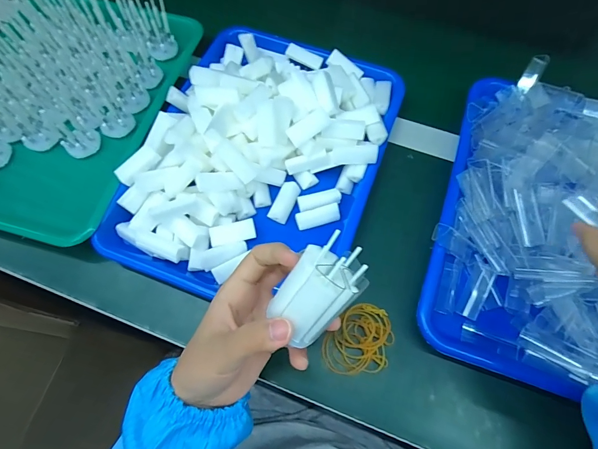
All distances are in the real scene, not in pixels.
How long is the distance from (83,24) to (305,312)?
464 millimetres

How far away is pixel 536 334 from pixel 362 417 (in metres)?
0.174

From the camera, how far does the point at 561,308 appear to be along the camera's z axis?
1.023ft

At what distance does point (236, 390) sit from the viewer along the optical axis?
0.260m

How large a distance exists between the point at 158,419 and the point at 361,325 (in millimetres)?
187

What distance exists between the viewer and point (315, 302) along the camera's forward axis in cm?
20.9

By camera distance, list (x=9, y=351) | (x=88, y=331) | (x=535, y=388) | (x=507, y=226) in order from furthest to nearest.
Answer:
1. (x=88, y=331)
2. (x=9, y=351)
3. (x=507, y=226)
4. (x=535, y=388)

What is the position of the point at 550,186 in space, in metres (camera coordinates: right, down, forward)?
(0.240, -0.036, 0.335)

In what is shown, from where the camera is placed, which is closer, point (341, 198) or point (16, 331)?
point (341, 198)

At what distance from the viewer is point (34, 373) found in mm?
484

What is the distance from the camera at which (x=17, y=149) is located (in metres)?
0.410

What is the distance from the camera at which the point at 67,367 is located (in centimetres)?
53.6

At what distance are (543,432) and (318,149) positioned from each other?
12.96 inches

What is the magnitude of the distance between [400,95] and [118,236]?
357 millimetres

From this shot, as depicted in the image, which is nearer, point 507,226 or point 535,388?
point 535,388

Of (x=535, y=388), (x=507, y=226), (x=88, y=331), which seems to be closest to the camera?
(x=535, y=388)

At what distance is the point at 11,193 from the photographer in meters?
0.405

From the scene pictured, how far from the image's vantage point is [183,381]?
246mm

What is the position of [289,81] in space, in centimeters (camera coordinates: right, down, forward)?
(-1.1, -15.3, 37.8)

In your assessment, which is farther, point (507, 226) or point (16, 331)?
point (16, 331)

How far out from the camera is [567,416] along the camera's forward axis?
0.295m

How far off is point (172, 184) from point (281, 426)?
0.312 m

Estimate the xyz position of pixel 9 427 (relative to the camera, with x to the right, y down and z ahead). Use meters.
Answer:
(-0.384, 0.268, 0.465)
